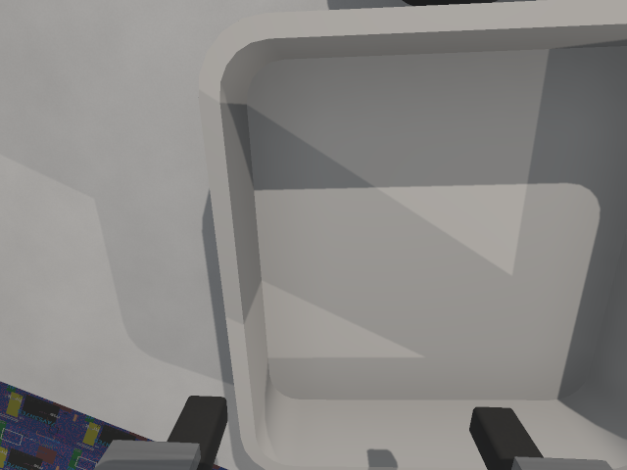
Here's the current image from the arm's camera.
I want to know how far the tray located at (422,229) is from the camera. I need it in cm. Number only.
19.2
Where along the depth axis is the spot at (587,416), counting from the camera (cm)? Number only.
20.7
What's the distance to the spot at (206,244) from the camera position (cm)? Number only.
20.2
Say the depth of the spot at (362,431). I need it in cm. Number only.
20.7
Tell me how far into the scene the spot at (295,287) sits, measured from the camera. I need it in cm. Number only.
20.5
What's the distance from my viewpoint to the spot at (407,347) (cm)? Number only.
21.6
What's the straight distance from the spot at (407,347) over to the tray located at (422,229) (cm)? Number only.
7.6
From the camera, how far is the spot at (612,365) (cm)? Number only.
19.8
